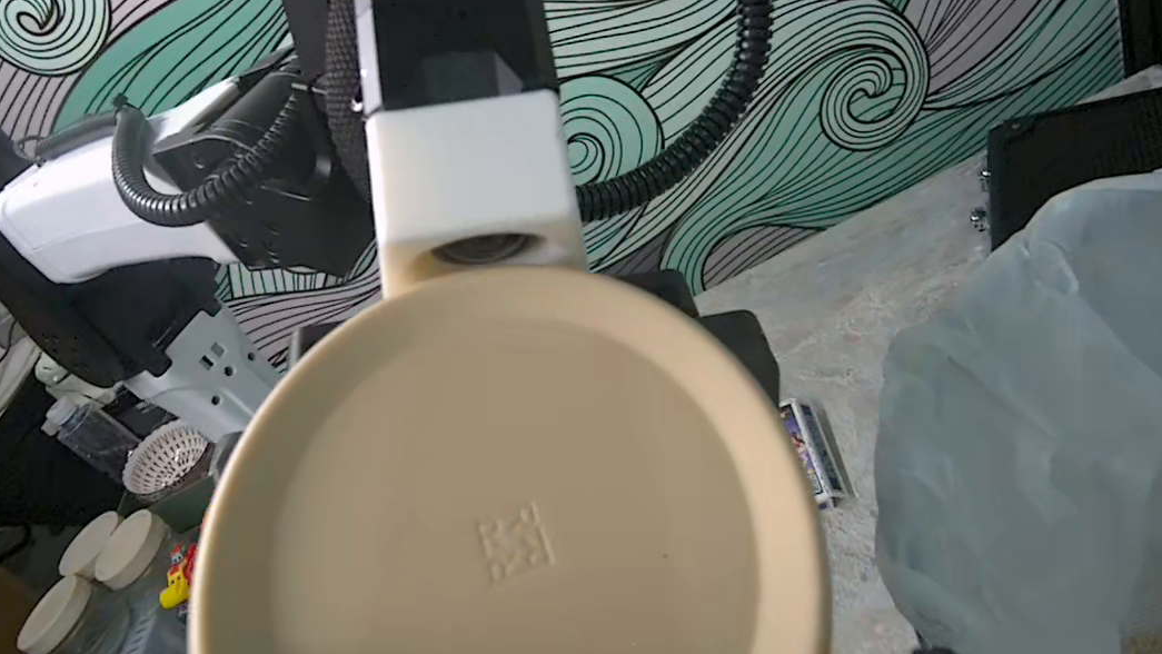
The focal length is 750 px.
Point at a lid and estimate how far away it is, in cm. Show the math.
Position in the image: (512, 610)
Edge pixels: (193, 607), (828, 599)
Size in the image = √((828 - 193)² + (607 - 599)²) = 635 px
Actual size ≈ 7.5 cm
Depth = focal length · actual size / size in the image = 750 · 7.5 / 635 = 8.9 cm
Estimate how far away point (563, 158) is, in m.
0.117
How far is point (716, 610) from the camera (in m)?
0.088
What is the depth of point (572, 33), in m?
0.716
